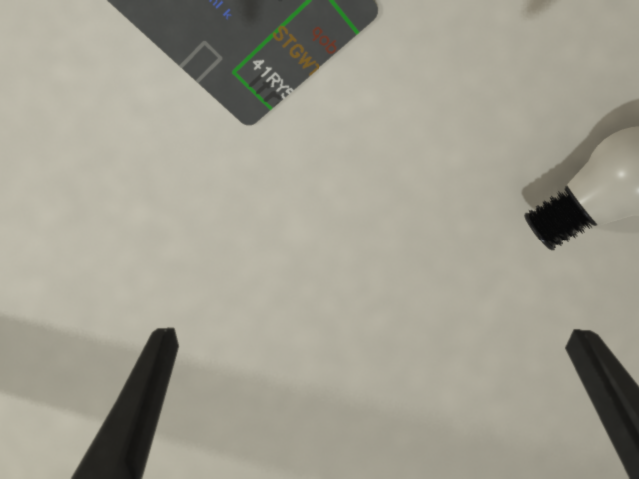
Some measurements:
Operator: Looking at the image, how far left or right of the fingertips is the bulb? Give it in centimetres. Digits only. Use signs: + is left.
Robot: -8.2
Operator: Tell me the along-axis distance from the gripper's tips to the bulb. Give it in centimetres. Digits only.
Robot: 7.2
Operator: In this wrist-cam shot, is the spot at (558, 314) on the left or the right side of the fingers?
Robot: right
Operator: fingertips to the spot at (286, 444) under 20 cm?
Robot: no
